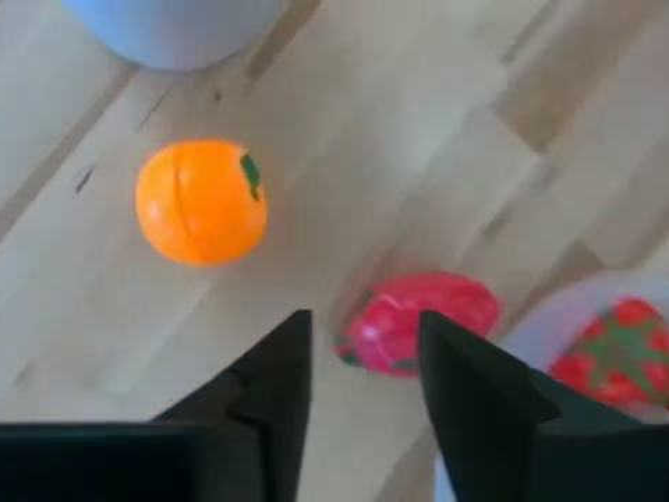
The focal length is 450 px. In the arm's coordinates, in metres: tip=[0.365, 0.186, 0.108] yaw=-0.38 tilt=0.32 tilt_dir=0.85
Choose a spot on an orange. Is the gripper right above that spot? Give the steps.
Orange: pixel (201, 201)
Spot straight below the gripper: (327, 283)
Offset right in the image ~ -0.053 m
Offset up in the image ~ 0.038 m
Image right, in the arm's axes = (cos(yaw), sin(yaw)) = (cos(-0.38), sin(-0.38)) = (0.929, -0.371)
Image up, in the arm's axes = (-sin(yaw), cos(yaw)) = (0.371, 0.929)
Move = offset right * image right + offset up * image up = -0.053 * (0.929, -0.371) + 0.038 * (0.371, 0.929) = (-0.035, 0.055) m
Target = tip + move = (0.365, 0.186) + (-0.035, 0.055) = (0.330, 0.241) m
Distance to move = sqrt((-0.035)**2 + 0.055**2) = 0.065 m
Lined up (within 0.02 m)? 0.065 >= 0.02, so no
